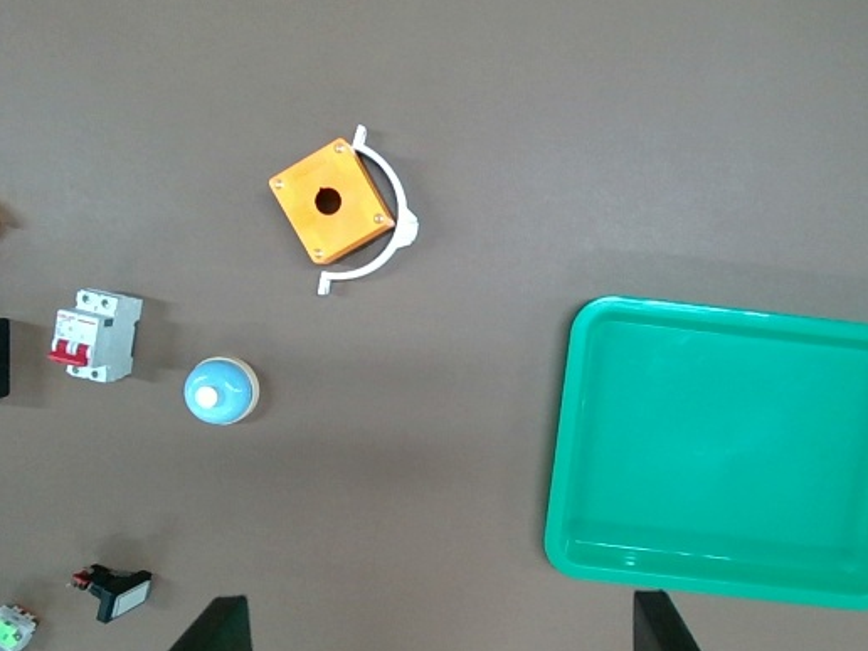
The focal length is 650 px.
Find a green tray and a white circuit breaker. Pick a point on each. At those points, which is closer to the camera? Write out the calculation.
Green tray: pixel (744, 449), depth ≈ 60.7 cm
White circuit breaker: pixel (95, 332), depth ≈ 54.8 cm
Comparison: 54.8 < 60.7
Closer to the camera: white circuit breaker
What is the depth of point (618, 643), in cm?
63.8
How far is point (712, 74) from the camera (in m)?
0.562
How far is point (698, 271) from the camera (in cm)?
58.7
